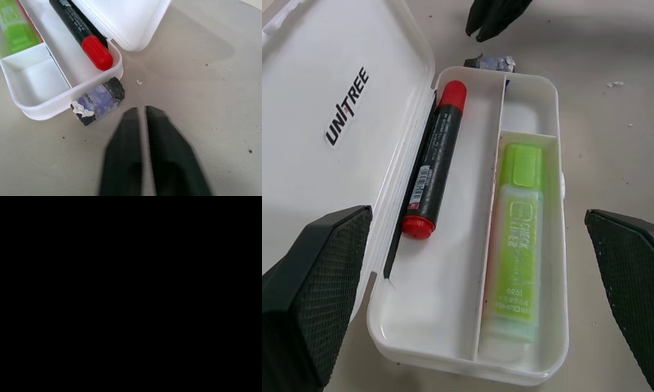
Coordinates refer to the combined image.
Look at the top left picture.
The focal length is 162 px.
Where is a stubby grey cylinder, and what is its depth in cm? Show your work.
Location: (97, 101)
Opposite edges: (77, 116), (122, 85)
Size in pixels = √((122 - 77)² + (116 - 85)²) = 55 px
Actual size ≈ 3.7 cm
Depth = focal length × actual size / size in pixels = 162 × 3.7 / 55 = 10.9 cm
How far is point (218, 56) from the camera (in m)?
0.150
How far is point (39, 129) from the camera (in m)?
0.113
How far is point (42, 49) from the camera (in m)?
0.137
